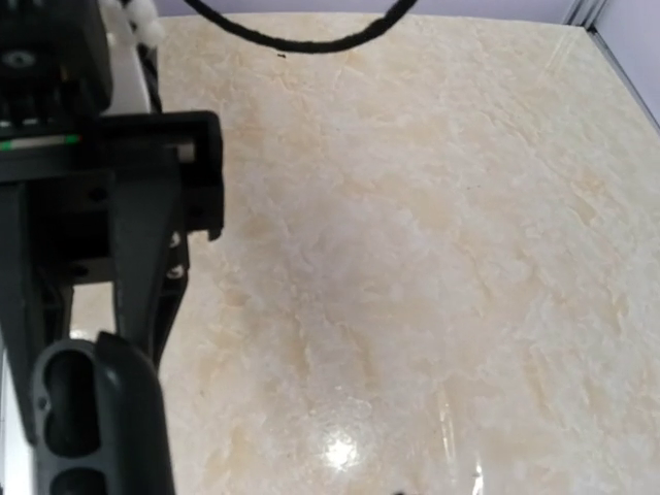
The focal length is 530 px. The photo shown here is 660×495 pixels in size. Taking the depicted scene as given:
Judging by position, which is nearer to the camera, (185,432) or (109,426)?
(109,426)

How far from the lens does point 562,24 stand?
782 mm

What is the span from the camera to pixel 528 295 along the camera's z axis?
45.9cm

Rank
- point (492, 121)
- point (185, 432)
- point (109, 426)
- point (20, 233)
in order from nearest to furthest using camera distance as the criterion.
point (109, 426)
point (20, 233)
point (185, 432)
point (492, 121)

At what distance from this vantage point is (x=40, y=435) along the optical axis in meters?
0.12

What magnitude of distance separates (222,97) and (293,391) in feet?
1.04

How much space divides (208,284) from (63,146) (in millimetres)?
271

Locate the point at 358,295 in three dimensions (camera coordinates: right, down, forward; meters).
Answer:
(0.028, 0.040, 0.436)

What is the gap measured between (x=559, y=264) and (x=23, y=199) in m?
0.46

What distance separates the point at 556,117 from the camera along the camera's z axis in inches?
23.64

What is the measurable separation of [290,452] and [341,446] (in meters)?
0.04

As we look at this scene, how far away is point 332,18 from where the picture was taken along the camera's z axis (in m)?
0.64

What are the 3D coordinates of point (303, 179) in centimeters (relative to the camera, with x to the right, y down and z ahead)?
(-2.0, -6.4, 49.2)

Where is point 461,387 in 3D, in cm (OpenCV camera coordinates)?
(10.9, 11.1, 40.5)

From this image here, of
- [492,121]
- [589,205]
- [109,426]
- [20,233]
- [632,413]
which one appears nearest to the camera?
[109,426]

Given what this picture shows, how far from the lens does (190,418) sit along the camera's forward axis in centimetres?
36.4

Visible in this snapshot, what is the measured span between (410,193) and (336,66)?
0.625ft

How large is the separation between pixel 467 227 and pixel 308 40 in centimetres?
30.1

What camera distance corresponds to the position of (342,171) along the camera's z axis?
503mm

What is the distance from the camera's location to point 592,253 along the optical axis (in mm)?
496

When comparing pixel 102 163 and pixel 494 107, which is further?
pixel 494 107

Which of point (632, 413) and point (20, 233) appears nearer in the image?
point (20, 233)

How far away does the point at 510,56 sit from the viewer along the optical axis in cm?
65.4
